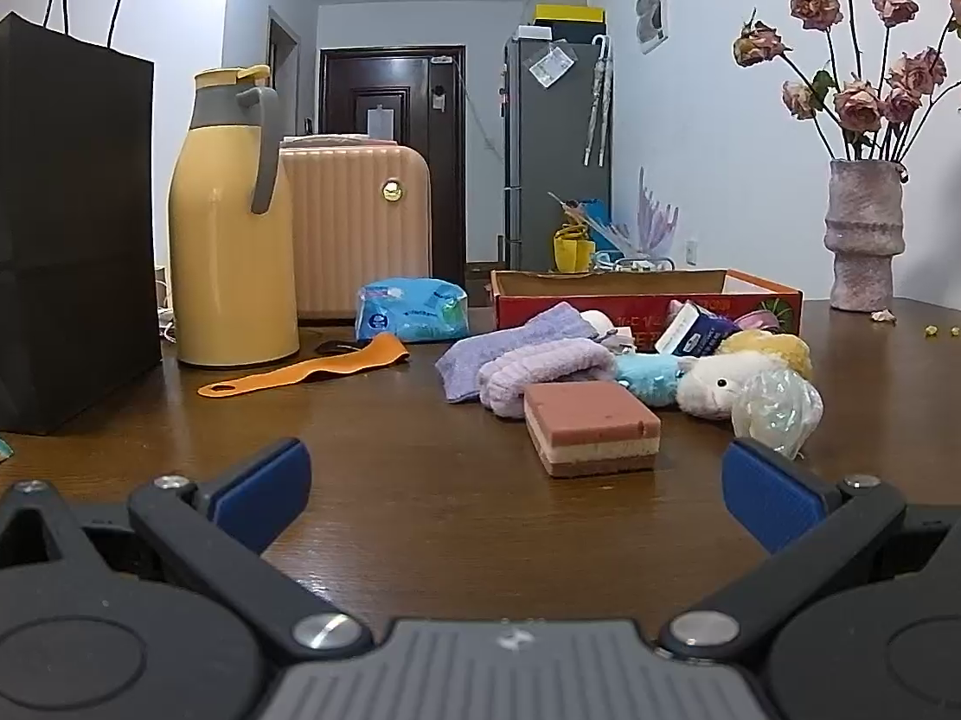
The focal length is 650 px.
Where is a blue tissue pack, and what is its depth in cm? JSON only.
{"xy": [409, 308], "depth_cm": 74.2}
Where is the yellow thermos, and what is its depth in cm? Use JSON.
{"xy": [231, 226], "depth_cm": 59.6}
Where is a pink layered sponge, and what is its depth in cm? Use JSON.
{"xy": [592, 416], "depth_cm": 39.9}
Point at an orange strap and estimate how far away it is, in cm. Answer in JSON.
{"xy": [305, 369], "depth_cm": 60.5}
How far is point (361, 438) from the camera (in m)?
0.44
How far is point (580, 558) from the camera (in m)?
0.28
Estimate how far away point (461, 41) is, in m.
5.00
